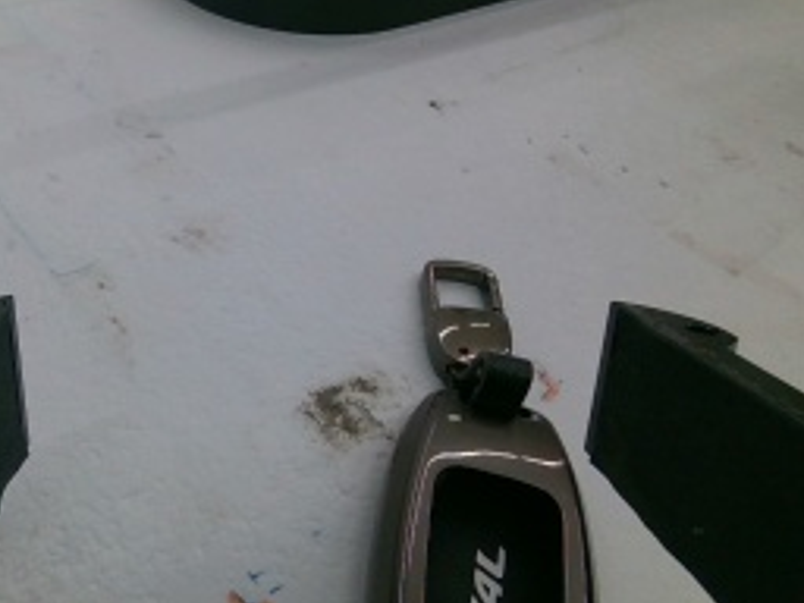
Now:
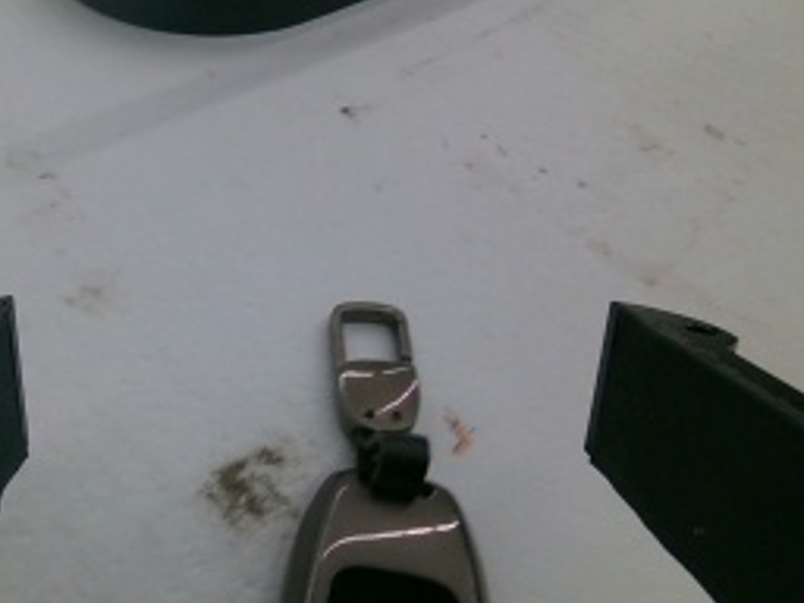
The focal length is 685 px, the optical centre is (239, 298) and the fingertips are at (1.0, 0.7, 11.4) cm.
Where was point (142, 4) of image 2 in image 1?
[242, 0]
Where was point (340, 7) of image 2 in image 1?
[428, 19]
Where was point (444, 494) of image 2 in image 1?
[542, 420]
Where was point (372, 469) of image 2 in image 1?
[474, 384]
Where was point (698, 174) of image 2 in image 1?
[780, 184]
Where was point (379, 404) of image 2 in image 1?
[472, 343]
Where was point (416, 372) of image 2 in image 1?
[507, 322]
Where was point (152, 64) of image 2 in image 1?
[250, 52]
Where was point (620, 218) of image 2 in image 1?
[702, 215]
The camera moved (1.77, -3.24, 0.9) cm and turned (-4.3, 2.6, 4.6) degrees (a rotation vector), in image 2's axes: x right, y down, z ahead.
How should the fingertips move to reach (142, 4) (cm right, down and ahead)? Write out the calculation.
Match in image 1: (242, 0)
Lens distortion: small
Without the rotation = (242, 0) rotated by (4.3, -2.6, -4.6) degrees = (183, -62)
Parallax in y = -62 - 4 = -66 px
Pixels from centre = -62 - 298 = -360 px
Depth = (focal length * move down - pixels from centre * move ahead) / parallax = (685 * (-3.24) - (-360) * 0.9) / (-66) = (-2219.4 - (-324)) / (-66) = -1895.4 / (-66) = 28.7 cm
Right of the camera = (x - centre x) * depth / focal length = (142 - 239) * 28.7 / 685 = -4.1 cm
Down from the camera = (y - centre y) * depth / focal length = (4 - 298) * 28.7 / 685 = -12.3 cm
From the fingertips = (right, down, depth) - fingertips = (-4.1, -12.3, 28.7) - (1.0, 0.7, 11.4) = (-5.1, -13.0, 17.3) cm
Would the fingertips close on that exact spot? no
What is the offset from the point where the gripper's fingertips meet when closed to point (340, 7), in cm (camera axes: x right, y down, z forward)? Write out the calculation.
Match in image 1: (428, 19)
Lens distortion: small
Without the rotation = (428, 19) rotated by (4.3, -2.6, -4.6) degrees = (375, -53)
Parallax in y = -53 - 7 = -60 px
Pixels from centre = -53 - 298 = -351 px
Depth = (focal length * move down - pixels from centre * move ahead) / parallax = (685 * (-3.24) - (-351) * 0.9) / (-60) = (-2219.4 - (-315.9)) / (-60) = -1903.5 / (-60) = 31.7 cm
Right of the camera = (x - centre x) * depth / focal length = (340 - 239) * 31.7 / 685 = 4.7 cm
Down from the camera = (y - centre y) * depth / focal length = (7 - 298) * 31.7 / 685 = -13.5 cm
From the fingertips = (right, down, depth) - fingertips = (4.7, -13.5, 31.7) - (1.0, 0.7, 11.4) = (3.7, -14.2, 20.3) cm
Would the fingertips close on that exact spot? no
